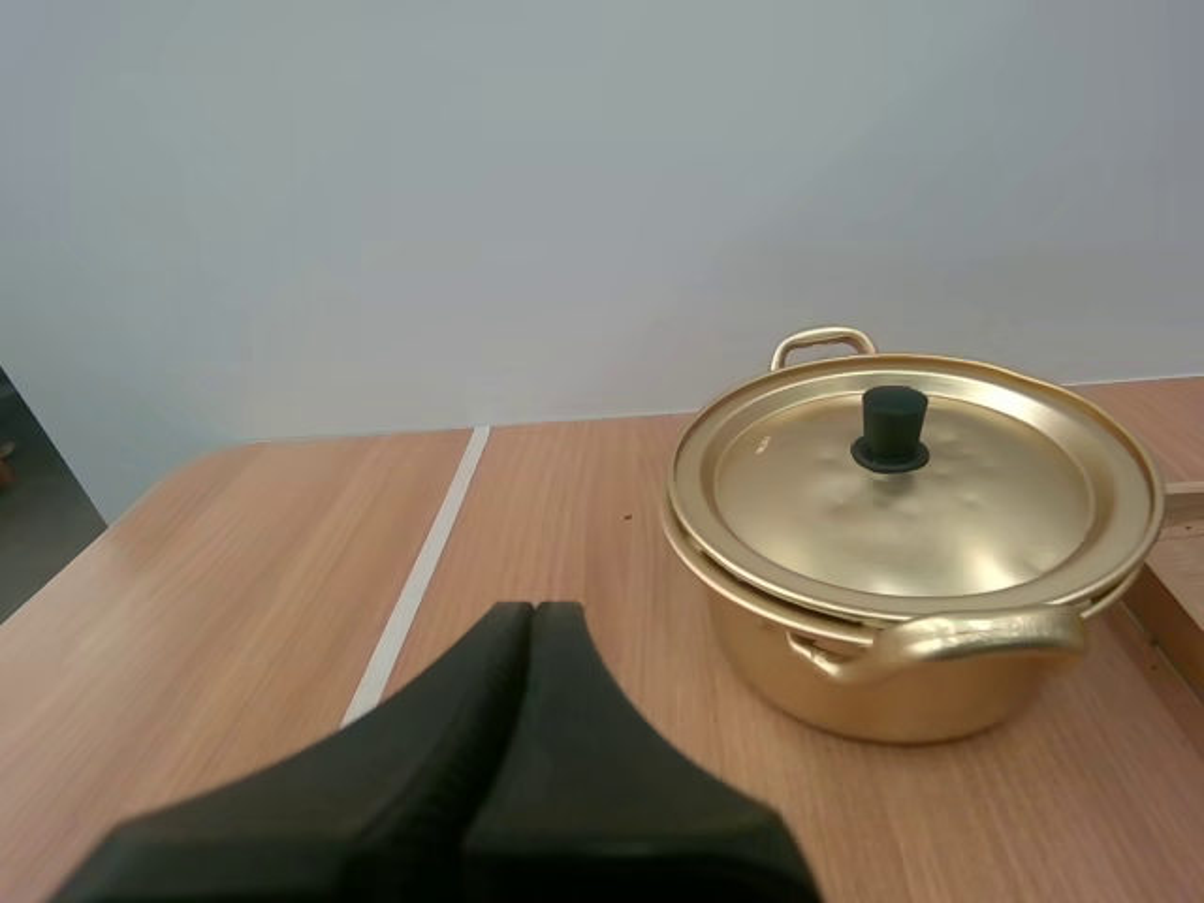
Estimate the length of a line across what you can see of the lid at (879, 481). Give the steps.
Actual size ≈ 16.3 cm
Edge pixels: (686, 433), (1148, 548)
Size in the image = √((1148 − 686)² + (548 − 433)²) = 476 px
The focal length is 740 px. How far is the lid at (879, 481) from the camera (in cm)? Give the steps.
Distance from the camera = focal length × actual size / size in the image = 740 × 16.3 / 476 = 25.3 cm
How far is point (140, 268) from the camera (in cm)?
46.0
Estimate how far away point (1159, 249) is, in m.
0.411
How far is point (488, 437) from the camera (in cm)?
49.3
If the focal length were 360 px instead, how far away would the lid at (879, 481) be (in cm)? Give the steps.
Distance from the camera = focal length × actual size / size in the image = 360 × 16.3 / 476 = 12.3 cm
